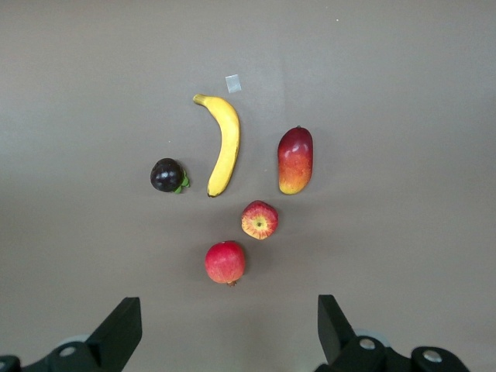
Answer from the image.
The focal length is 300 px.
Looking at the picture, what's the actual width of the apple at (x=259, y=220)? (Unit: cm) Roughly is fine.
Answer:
About 7 cm across.
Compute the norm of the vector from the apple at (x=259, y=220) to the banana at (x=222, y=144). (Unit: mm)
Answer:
Looks like 152 mm.
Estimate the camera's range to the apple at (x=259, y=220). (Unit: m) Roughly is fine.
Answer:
The camera is 0.54 m from the apple at (x=259, y=220).
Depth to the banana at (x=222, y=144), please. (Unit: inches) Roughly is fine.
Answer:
I'd say 22 in.
